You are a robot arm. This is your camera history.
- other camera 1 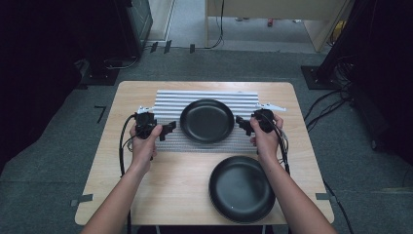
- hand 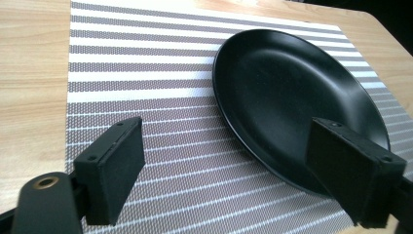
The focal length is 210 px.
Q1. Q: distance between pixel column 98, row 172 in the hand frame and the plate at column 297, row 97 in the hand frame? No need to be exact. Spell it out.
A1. Two hundred forty-six millimetres.

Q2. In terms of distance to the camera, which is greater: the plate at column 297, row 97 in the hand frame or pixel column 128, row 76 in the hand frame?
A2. The plate at column 297, row 97 in the hand frame.

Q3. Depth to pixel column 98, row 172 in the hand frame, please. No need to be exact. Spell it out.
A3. Sixty-three millimetres.

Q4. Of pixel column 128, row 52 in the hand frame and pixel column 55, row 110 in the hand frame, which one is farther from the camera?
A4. Pixel column 128, row 52 in the hand frame.

